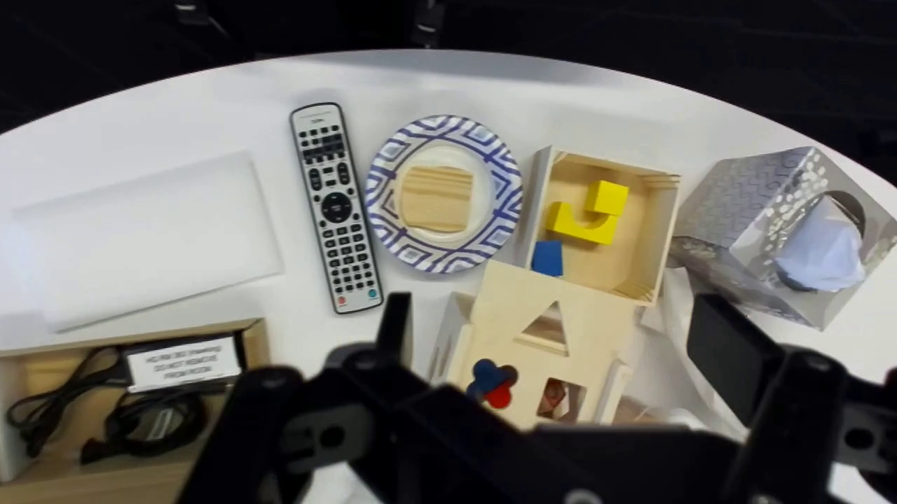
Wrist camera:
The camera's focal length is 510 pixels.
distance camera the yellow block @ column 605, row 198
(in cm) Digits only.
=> 50.4
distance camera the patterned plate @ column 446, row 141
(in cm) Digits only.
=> 50.8
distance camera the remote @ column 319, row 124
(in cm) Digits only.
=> 49.3
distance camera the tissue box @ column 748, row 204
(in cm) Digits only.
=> 44.0
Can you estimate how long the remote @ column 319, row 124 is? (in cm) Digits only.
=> 20.5
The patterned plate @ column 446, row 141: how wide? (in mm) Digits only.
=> 148
